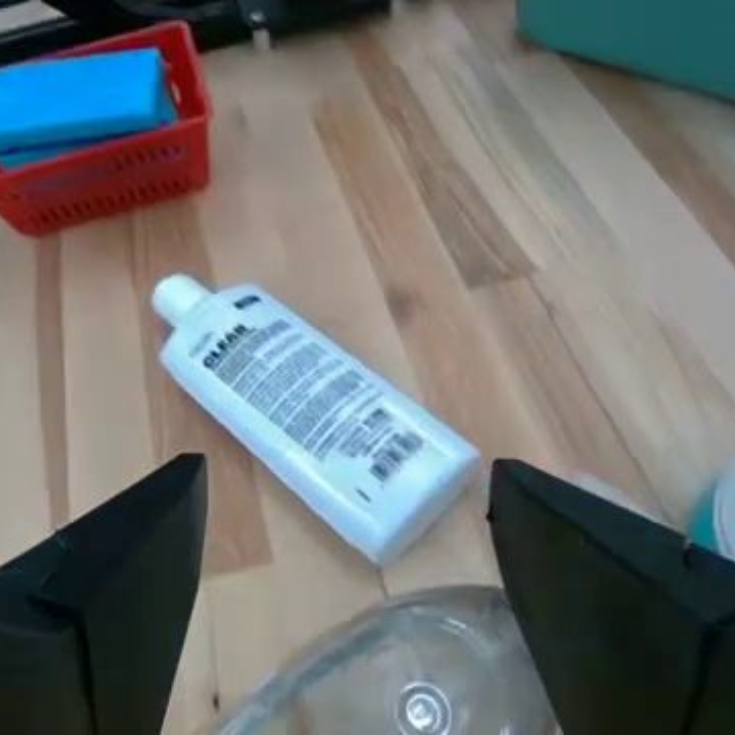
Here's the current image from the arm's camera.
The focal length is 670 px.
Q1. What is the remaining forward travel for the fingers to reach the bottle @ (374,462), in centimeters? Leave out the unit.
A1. 14.3

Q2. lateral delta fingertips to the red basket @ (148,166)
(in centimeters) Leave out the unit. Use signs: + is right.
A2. -9.4

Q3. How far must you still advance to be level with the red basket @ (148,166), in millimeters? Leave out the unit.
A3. 319

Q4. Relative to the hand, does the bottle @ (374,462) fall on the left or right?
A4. right

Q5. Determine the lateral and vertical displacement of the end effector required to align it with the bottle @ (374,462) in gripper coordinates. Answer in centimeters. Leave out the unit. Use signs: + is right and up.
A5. (2.5, -7.3)

